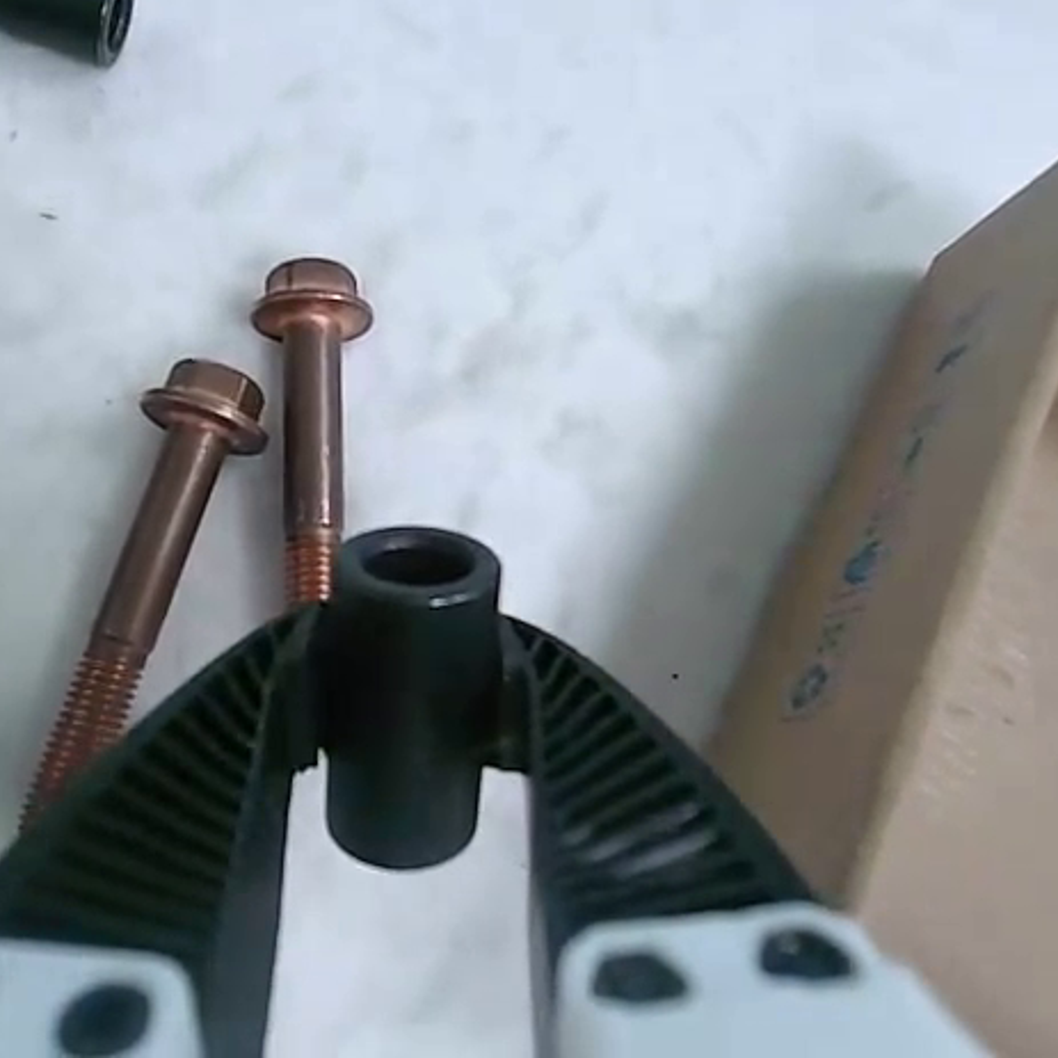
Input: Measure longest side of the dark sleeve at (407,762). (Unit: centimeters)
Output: Around 4.3 centimeters, longest side.
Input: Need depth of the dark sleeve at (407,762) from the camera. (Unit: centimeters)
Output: It's 12.4 centimeters away.
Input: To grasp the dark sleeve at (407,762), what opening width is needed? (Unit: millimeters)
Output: I'd estimate 23 millimeters.
